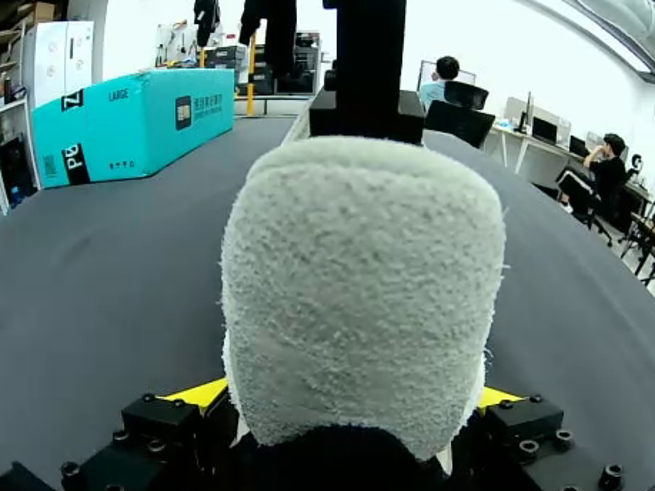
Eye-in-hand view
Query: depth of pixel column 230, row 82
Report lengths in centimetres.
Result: Roughly 62.4cm.
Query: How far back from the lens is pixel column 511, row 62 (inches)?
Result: Roughly 98.0in.
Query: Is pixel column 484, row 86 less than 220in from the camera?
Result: Yes.
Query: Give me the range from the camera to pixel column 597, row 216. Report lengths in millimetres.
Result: Roughly 2420mm.
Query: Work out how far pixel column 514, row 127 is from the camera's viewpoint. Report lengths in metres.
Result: Roughly 2.606m.
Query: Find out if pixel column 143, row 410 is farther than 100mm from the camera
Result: No.
